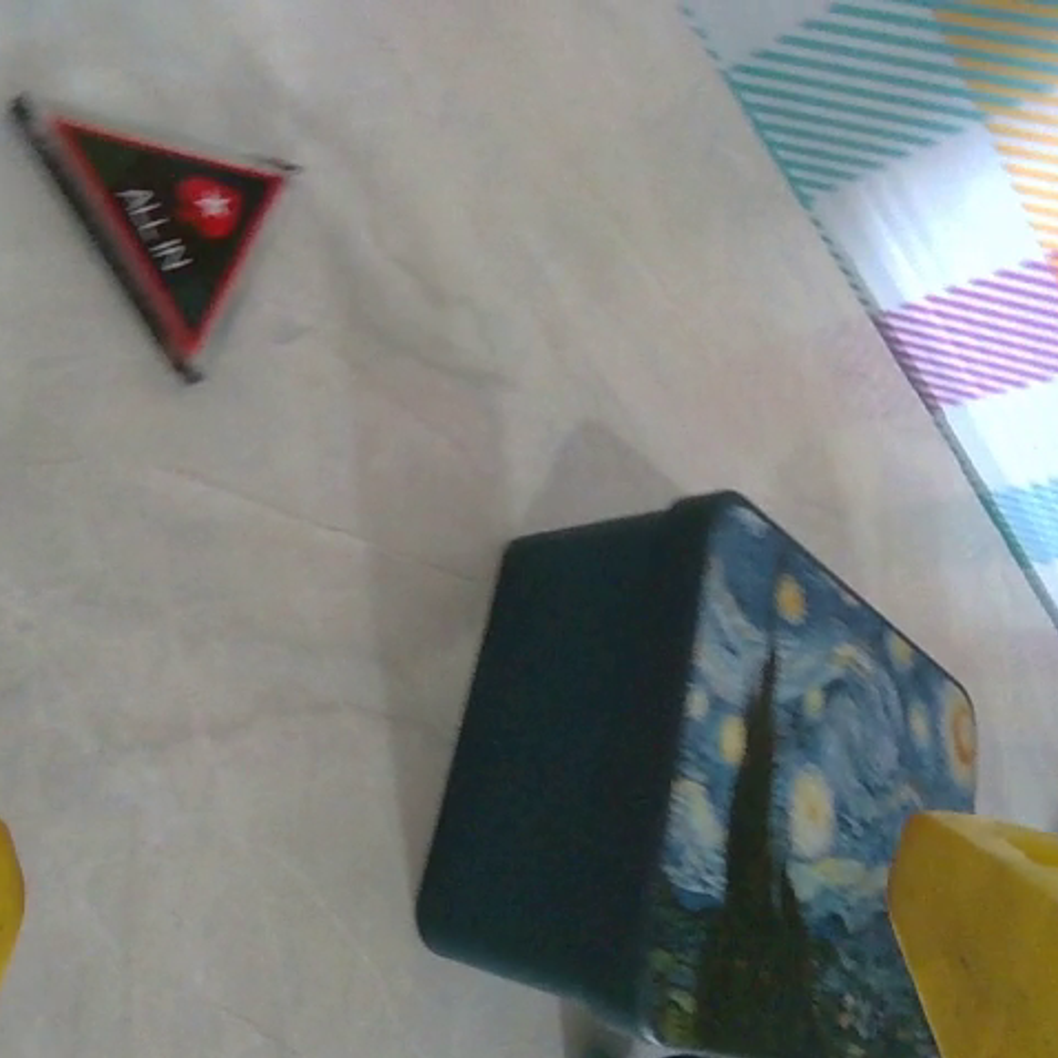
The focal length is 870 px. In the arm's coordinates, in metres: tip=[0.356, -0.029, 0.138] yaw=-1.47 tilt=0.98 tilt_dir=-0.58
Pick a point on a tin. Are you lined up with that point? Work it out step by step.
Tin: at (702, 775)
Spot straight below the gripper: (58, 810)
Error right in the picture ≈ 0.113 m
Error up in the picture ≈ 0.006 m
Picture right, in the arm's axes = (cos(yaw), sin(yaw)) = (cos(-1.47), sin(-1.47)) = (0.101, -0.995)
Picture up, in the arm's axes = (-sin(yaw), cos(yaw)) = (0.995, 0.101)
Move = error right × picture right + error up × picture up = 0.113 × (0.101, -0.995) + 0.006 × (0.995, 0.101) = (0.017, -0.112) m
Target = tip + move = (0.356, -0.029) + (0.017, -0.112) = (0.373, -0.141) m
Length of the move = √(0.017² + (-0.112)²) = 0.113 m
Lined up (within 0.02 m)? 0.113 ≥ 0.02, so no
